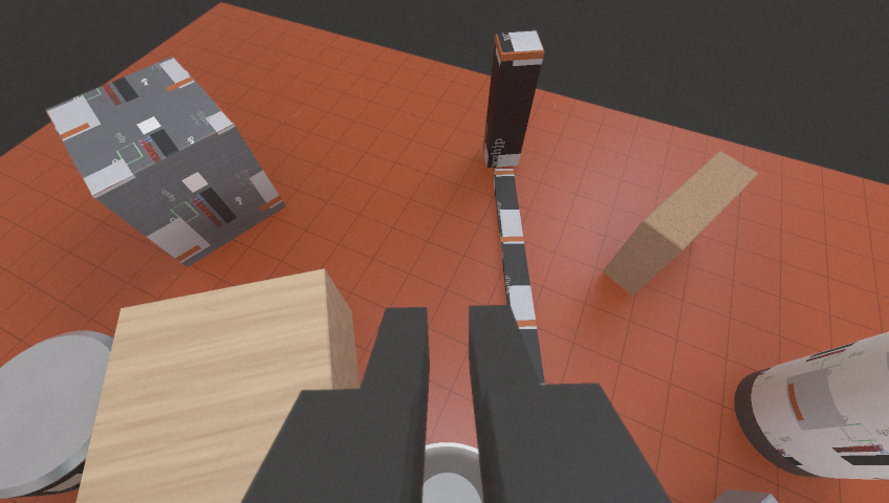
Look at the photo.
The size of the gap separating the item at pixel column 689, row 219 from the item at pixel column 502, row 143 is 0.114 meters.
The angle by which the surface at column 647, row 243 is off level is 90°.
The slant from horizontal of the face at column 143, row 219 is 90°.
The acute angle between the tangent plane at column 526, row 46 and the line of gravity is 88°.
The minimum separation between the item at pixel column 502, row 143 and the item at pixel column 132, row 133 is 0.174 meters.
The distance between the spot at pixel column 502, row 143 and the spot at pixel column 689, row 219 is 0.146 meters.
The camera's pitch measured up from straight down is 30°.
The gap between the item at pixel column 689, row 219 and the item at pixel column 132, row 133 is 0.257 meters.
